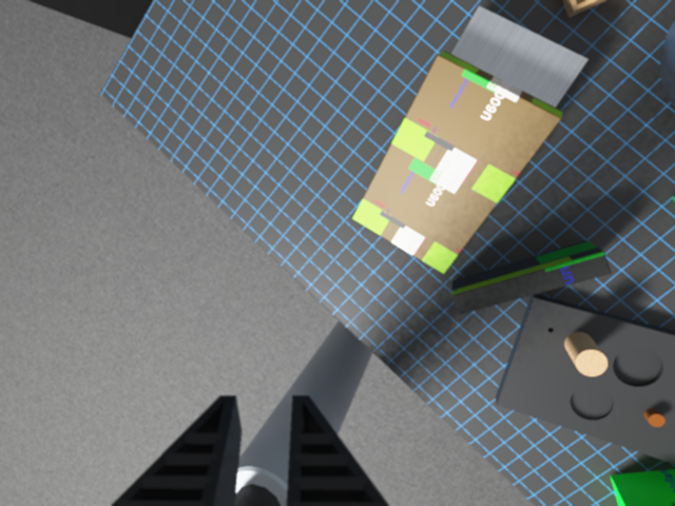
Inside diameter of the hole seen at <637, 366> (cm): 3.3
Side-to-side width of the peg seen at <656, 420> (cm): 1.0
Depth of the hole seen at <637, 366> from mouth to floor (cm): 0.6
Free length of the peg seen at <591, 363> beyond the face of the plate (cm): 3.7
